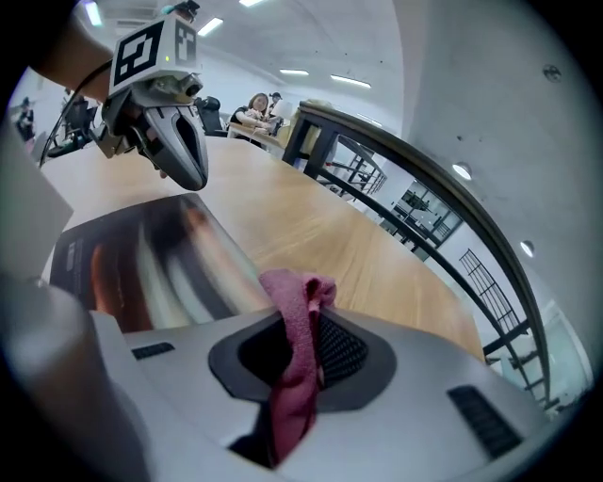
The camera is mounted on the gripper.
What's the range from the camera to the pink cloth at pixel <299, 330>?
Around 0.080 meters.
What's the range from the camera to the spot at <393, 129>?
Around 3.265 meters.
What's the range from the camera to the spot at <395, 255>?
Around 0.293 meters.
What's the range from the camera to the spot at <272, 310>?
Around 0.089 meters.
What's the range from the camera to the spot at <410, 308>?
Around 0.181 meters.
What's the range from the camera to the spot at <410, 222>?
Around 5.107 meters.
